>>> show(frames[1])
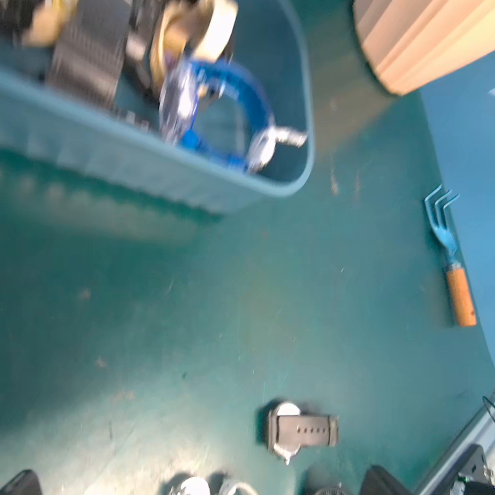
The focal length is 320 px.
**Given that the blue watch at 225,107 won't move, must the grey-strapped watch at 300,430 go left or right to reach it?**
left

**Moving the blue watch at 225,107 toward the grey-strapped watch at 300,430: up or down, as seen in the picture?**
down

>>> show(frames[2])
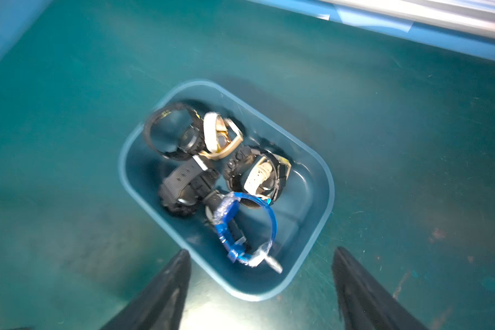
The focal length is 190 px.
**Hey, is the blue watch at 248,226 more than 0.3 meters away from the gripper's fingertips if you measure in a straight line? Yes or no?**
no

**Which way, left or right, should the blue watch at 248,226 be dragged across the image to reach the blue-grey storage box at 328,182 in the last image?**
right

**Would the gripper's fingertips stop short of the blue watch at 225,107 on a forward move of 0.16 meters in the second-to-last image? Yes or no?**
yes

